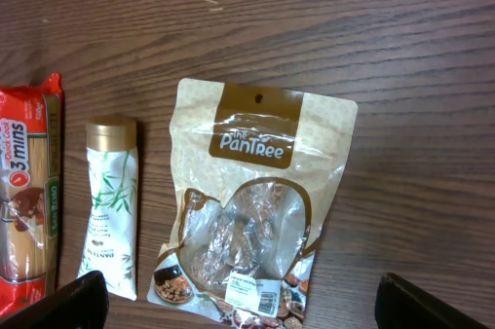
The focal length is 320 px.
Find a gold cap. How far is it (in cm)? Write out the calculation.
Position in the image: (111, 129)
Endpoints: (87, 133), (135, 133)
Size in pixels = 135 - 87 = 48 px
Actual size ≈ 4.5 cm
Distance from the camera = focal length × actual size / size in pixels = 320 × 4.5 / 48 = 30.0 cm
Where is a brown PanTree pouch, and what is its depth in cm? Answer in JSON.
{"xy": [260, 137], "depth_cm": 26.4}
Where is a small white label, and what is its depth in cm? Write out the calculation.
Position in the image: (252, 295)
Endpoints: (226, 289), (279, 299)
Size in pixels = √((279 - 226)² + (299 - 289)²) = 54 px
Actual size ≈ 4.9 cm
Distance from the camera = focal length × actual size / size in pixels = 320 × 4.9 / 54 = 29.0 cm
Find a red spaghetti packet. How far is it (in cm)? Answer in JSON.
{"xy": [22, 107], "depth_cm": 33.2}
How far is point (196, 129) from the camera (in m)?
0.28
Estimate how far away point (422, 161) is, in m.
0.24
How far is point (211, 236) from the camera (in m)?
0.30
